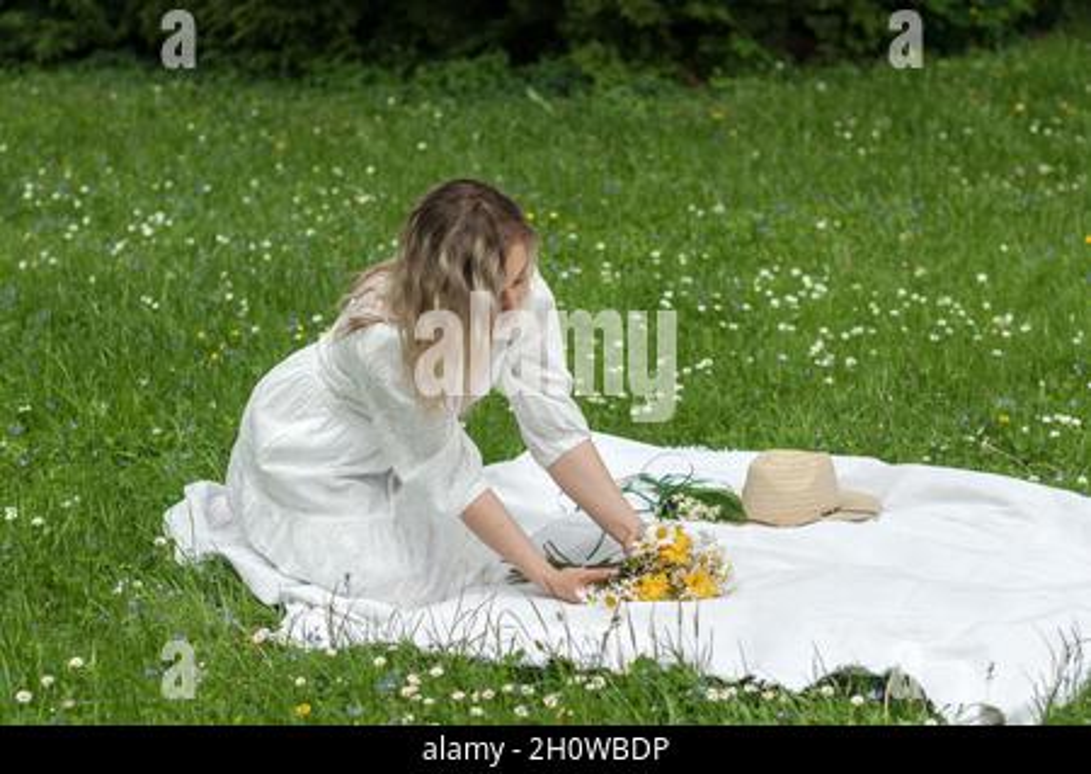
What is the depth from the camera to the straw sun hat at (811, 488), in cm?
514.5
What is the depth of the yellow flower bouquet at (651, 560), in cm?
450.0
